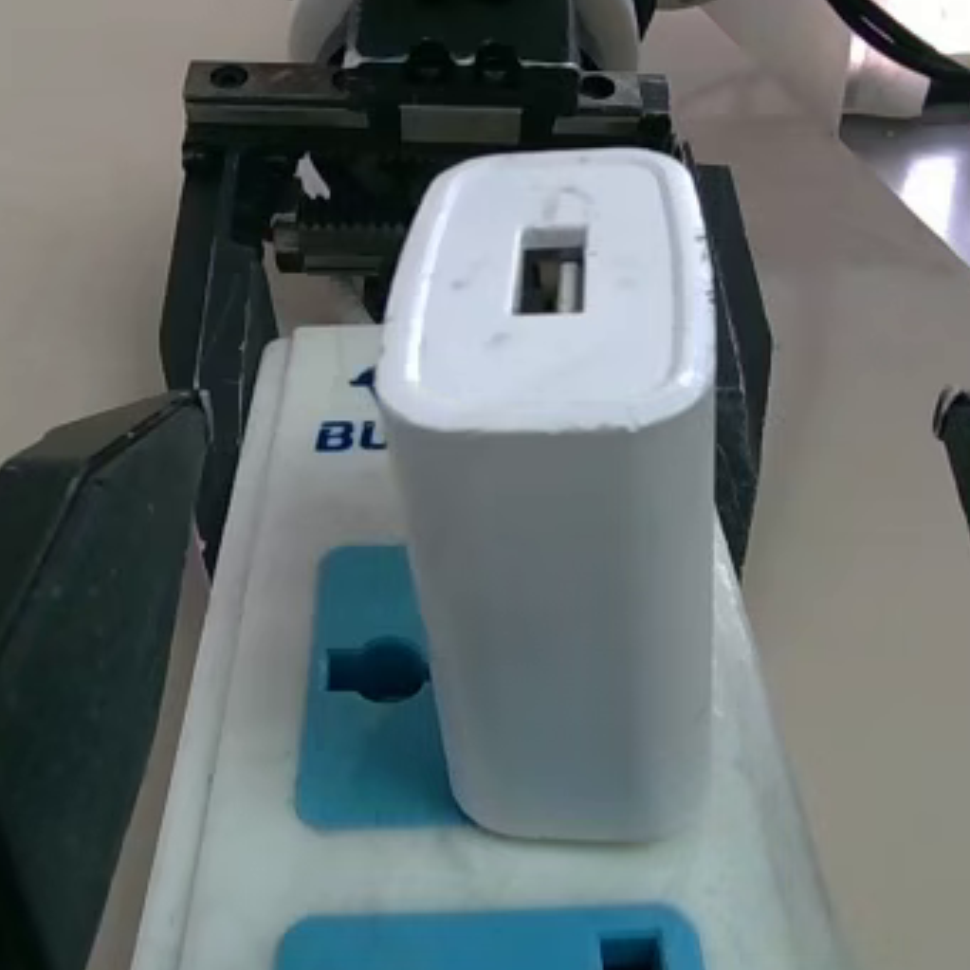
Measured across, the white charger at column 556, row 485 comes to 2.3 centimeters.
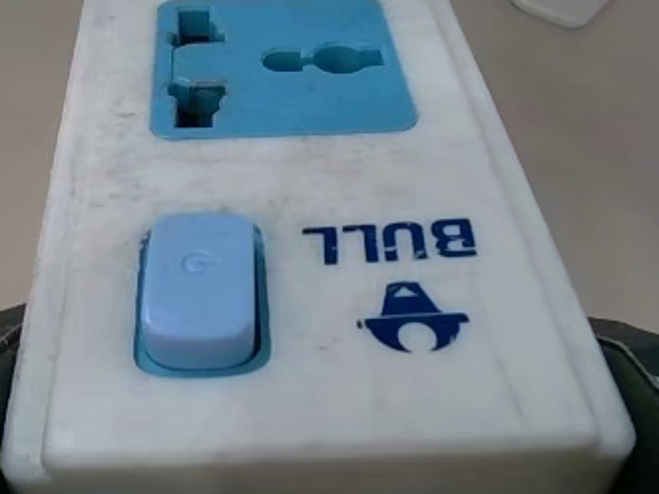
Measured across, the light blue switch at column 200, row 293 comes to 1.1 centimeters.
